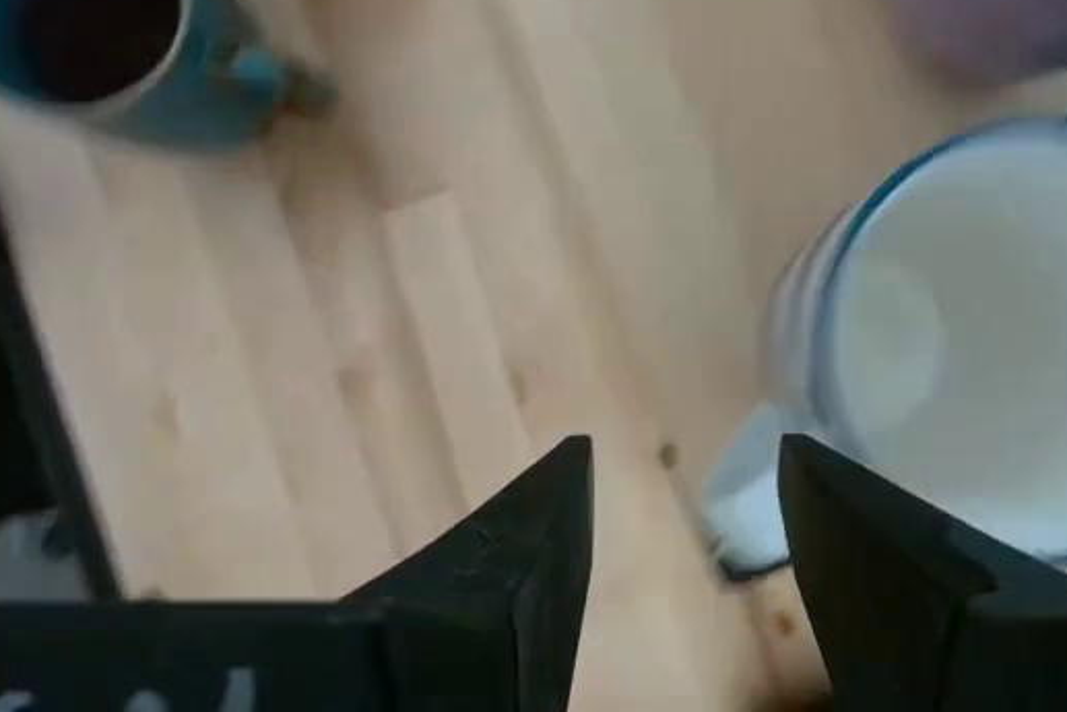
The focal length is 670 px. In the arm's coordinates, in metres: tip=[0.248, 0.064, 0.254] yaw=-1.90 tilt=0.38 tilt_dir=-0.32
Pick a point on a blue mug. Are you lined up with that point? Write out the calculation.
Blue mug: pixel (124, 48)
Going straight down, the gripper lands at: (650, 390)
Offset right in the picture ≈ -0.265 m
Offset up in the picture ≈ 0.169 m
Picture right, in the arm's axes = (cos(yaw), sin(yaw)) = (cos(-1.90), sin(-1.90)) = (-0.323, -0.946)
Picture up, in the arm's axes = (-sin(yaw), cos(yaw)) = (0.946, -0.323)
Move = offset right × picture right + offset up × picture up = -0.265 × (-0.323, -0.946) + 0.169 × (0.946, -0.323) = (0.245, 0.196) m
Goal = tip + move = (0.248, 0.064) + (0.245, 0.196) = (0.493, 0.260) m
Length of the move = √(0.245² + 0.196²) = 0.314 m
Lined up (within 0.02 m)? 0.314 ≥ 0.02, so no
